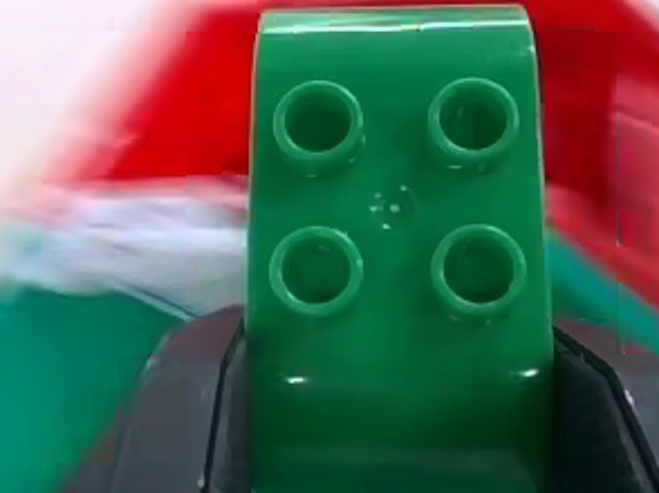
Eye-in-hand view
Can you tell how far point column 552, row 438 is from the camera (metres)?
0.083 metres
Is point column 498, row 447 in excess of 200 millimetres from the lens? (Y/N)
N
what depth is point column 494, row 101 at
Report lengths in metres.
0.090 metres
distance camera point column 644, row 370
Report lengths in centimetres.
7.5 centimetres
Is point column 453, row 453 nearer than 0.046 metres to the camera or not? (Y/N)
N
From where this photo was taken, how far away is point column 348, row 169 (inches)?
3.6 inches
